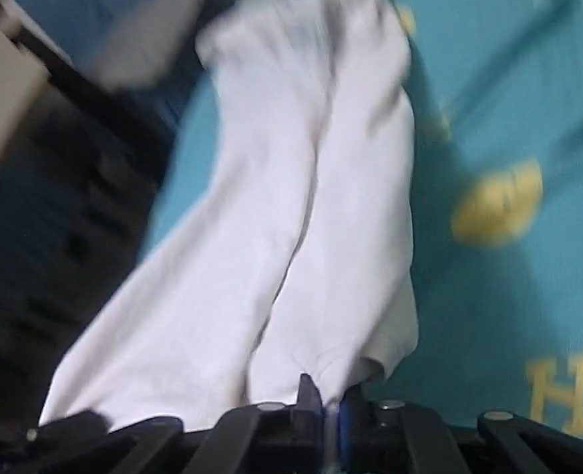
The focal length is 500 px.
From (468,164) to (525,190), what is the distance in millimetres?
56

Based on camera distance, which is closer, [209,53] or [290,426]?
[290,426]

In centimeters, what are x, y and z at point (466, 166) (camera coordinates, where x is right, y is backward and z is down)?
(12.6, -34.2, -5.2)

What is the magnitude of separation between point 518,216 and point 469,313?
73 mm

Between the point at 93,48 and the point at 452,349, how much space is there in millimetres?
1619

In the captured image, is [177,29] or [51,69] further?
[177,29]

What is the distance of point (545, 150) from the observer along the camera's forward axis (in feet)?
1.01

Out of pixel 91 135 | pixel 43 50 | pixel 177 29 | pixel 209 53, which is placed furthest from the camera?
pixel 91 135

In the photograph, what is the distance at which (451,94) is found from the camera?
0.39m

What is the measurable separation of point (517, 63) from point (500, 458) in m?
0.38

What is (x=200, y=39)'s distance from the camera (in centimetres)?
113.5

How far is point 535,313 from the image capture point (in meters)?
0.26

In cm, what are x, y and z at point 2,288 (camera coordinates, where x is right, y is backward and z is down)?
(-72.0, -108.0, 11.7)

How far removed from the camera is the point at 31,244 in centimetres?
116.7

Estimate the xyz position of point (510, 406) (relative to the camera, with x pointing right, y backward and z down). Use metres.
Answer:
(0.119, -0.241, 0.092)

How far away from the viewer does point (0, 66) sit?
0.79 metres

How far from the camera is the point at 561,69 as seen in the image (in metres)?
0.35

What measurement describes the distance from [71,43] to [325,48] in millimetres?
1410

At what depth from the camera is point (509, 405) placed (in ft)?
0.80

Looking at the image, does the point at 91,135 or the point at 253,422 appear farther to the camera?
the point at 91,135

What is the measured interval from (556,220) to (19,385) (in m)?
1.76

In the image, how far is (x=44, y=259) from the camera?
1193 millimetres

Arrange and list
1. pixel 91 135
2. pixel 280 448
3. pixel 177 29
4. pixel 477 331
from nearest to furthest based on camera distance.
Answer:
1. pixel 280 448
2. pixel 477 331
3. pixel 177 29
4. pixel 91 135
